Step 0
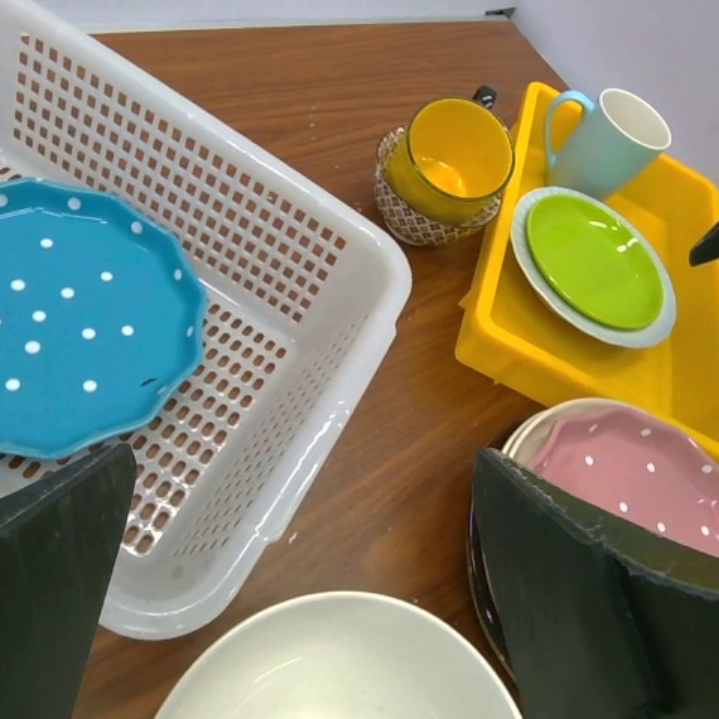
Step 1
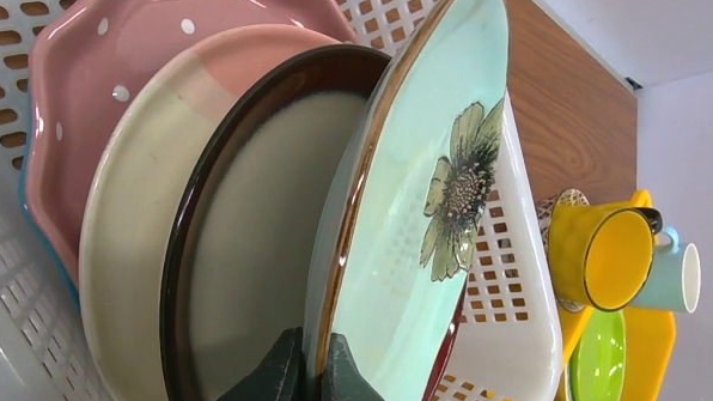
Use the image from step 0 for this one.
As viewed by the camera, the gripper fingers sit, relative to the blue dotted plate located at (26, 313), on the right.
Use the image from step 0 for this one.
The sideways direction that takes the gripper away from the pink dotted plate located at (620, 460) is left.
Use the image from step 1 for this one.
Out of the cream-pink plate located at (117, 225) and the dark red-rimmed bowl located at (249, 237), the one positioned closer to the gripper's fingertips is the dark red-rimmed bowl.
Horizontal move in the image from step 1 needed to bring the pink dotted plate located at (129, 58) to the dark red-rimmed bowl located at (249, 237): right.
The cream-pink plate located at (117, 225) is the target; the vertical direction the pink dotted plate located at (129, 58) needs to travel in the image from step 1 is down.
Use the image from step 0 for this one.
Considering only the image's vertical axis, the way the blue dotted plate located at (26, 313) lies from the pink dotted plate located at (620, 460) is up.
